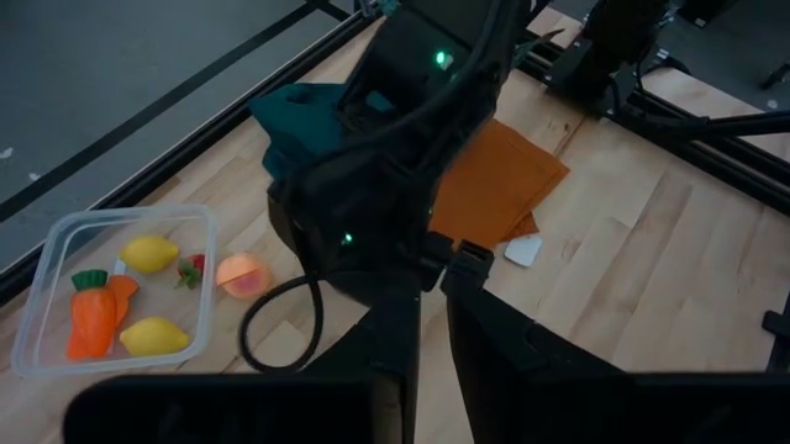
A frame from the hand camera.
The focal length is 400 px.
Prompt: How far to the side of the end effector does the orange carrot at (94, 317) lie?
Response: 0.326 m to the left

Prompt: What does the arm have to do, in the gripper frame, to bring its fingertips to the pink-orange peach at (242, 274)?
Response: 0.180 m to the left / 0.142 m down / 0.293 m forward

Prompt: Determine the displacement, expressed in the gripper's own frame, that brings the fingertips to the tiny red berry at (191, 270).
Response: 0.250 m to the left / 0.151 m down / 0.319 m forward

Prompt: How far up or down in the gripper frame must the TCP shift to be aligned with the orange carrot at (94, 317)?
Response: 0.174 m down

